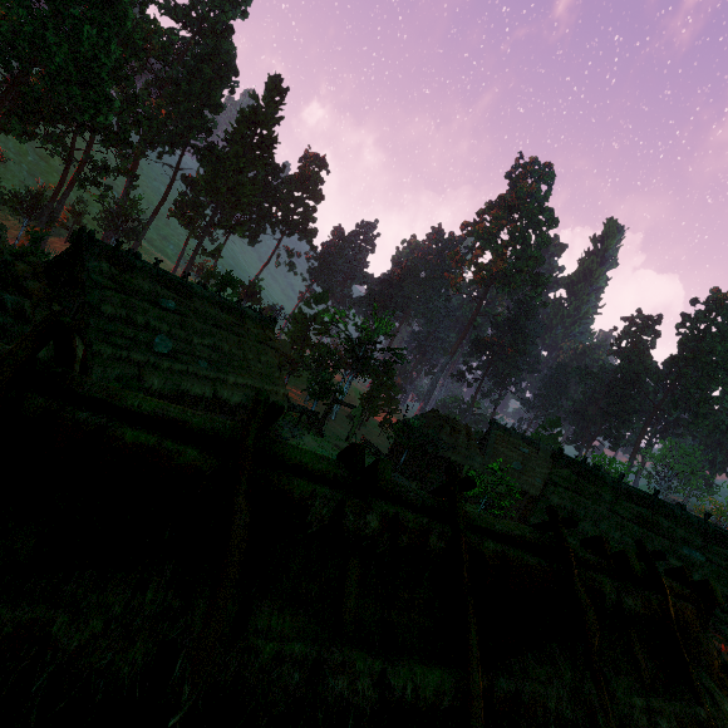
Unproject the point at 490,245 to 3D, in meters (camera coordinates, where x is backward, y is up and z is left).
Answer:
(-72.12, 21.70, -22.94)

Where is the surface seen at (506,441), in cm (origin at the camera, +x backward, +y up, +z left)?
(-4176, -798, -1479)

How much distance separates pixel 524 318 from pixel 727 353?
31430 mm

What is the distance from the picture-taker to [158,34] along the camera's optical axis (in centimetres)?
4284

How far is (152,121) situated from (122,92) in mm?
10025

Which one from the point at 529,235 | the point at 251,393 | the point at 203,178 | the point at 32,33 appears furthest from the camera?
the point at 529,235

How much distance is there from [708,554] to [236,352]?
2577 centimetres

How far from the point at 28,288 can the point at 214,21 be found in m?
61.3

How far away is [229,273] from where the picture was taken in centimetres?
3467

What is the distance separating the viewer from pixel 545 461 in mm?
40992

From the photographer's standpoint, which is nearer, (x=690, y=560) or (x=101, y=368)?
(x=101, y=368)

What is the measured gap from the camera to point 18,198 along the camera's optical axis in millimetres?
39438

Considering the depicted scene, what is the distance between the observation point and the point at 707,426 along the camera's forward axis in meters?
65.9

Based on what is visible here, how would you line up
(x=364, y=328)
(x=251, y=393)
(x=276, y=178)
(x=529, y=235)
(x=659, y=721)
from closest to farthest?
1. (x=659, y=721)
2. (x=251, y=393)
3. (x=364, y=328)
4. (x=276, y=178)
5. (x=529, y=235)

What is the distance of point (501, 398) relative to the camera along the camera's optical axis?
251ft

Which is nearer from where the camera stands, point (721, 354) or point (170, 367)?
point (170, 367)

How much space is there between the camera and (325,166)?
6673 cm

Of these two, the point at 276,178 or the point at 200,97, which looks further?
the point at 276,178

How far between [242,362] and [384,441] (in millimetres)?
31125

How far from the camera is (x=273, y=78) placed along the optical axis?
5407 cm

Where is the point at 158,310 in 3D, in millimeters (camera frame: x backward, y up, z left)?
(-18901, 2517, 9600)

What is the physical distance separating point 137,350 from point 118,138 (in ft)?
107

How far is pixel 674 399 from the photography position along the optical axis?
63864mm
